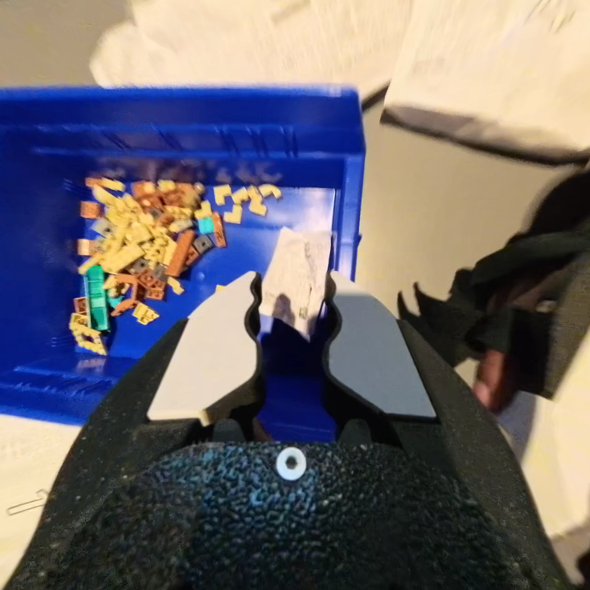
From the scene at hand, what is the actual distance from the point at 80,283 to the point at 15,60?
0.27m

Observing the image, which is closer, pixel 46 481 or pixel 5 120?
pixel 5 120

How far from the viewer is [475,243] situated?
0.23 m

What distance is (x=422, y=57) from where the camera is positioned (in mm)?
202

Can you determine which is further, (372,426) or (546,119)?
(546,119)

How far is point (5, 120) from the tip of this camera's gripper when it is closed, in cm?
24.8

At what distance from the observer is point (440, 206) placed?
0.758ft

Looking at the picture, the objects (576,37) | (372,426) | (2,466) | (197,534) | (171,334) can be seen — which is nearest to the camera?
(197,534)

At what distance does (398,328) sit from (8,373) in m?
0.31

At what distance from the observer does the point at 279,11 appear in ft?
0.60

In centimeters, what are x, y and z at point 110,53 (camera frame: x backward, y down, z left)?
(-22.1, -21.5, 16.5)

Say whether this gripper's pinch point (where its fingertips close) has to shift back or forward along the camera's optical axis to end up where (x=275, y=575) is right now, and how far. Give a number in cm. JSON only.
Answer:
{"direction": "back", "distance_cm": 10.6}

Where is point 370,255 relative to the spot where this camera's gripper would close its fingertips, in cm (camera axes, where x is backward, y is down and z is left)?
(-9.5, -2.7, -7.4)

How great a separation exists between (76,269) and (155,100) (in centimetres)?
19.9

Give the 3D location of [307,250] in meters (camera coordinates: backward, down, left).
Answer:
(-0.211, -0.038, -0.011)

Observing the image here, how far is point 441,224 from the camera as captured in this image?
0.758 feet

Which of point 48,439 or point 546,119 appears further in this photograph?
point 48,439

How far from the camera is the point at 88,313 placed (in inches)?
9.64

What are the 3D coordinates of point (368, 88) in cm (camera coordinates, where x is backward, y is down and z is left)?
(-21.4, -17.9, -6.4)

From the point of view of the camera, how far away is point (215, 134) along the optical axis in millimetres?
179

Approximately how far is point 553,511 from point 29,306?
364 millimetres

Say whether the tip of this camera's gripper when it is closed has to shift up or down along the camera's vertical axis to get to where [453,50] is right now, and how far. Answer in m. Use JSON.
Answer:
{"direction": "up", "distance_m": 0.184}

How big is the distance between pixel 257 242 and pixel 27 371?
228 millimetres

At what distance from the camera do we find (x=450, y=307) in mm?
151

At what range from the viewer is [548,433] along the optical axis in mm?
92

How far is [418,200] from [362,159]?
81 millimetres

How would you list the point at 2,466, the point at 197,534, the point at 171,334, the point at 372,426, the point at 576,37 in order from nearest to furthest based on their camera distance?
the point at 197,534
the point at 372,426
the point at 171,334
the point at 576,37
the point at 2,466
